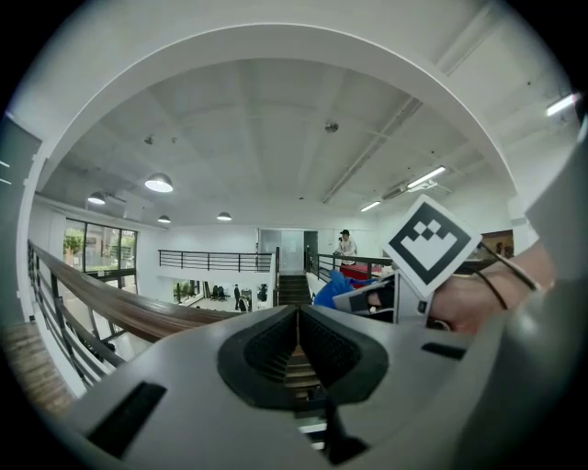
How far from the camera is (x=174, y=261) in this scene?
5553 mm

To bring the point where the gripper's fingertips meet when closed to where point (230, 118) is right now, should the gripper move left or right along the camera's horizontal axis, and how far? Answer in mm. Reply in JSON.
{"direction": "left", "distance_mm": 1328}

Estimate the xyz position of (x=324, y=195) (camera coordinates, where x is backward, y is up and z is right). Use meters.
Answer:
(-6.081, 1.832, 1.288)

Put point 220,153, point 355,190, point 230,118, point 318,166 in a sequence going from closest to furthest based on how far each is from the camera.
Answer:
1. point 230,118
2. point 220,153
3. point 318,166
4. point 355,190

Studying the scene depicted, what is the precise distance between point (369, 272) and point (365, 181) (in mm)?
3655

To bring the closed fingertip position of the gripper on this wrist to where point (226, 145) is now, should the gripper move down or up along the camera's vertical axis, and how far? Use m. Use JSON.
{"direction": "up", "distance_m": 2.307}

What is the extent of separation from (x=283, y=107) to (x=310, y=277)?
17.678ft

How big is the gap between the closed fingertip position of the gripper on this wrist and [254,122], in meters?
3.35

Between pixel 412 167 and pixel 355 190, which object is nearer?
pixel 412 167

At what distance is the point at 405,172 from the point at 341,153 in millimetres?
2084

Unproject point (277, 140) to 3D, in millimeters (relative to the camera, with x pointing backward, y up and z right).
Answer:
(-2886, 2262, -437)

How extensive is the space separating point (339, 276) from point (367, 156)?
3.83 meters

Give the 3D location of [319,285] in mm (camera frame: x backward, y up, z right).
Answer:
(-4203, -1576, 722)

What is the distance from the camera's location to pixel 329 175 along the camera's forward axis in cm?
441.2

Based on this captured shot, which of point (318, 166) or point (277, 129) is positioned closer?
point (277, 129)

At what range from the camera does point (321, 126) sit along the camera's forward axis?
7.942 feet

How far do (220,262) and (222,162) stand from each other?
4400 mm

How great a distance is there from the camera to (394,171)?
11.112 feet

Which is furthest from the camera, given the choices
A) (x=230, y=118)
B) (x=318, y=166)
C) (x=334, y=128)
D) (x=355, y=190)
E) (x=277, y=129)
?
(x=355, y=190)

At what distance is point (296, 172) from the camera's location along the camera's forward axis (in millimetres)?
4253

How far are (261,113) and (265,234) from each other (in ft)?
20.91

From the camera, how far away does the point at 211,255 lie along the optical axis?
5.90 meters

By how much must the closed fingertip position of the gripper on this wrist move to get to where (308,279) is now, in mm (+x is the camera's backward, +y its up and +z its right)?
(-5597, -1789, 494)

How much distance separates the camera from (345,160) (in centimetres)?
350.4

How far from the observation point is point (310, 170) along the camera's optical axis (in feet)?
13.55

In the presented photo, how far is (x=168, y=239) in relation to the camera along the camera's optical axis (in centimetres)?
564.8

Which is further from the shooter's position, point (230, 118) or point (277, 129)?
point (277, 129)
